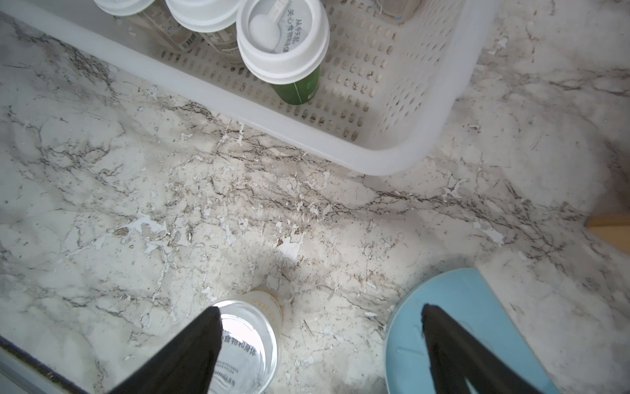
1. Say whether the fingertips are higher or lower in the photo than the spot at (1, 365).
higher
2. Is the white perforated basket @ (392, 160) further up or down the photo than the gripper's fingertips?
up
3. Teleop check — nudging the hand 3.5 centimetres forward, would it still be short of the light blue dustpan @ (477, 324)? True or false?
true
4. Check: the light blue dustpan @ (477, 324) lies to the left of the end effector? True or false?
false
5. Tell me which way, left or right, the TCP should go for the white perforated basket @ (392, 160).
right
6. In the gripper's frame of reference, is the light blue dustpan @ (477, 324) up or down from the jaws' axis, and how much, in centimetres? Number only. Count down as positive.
10.6
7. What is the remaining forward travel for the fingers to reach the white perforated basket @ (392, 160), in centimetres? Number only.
5.9
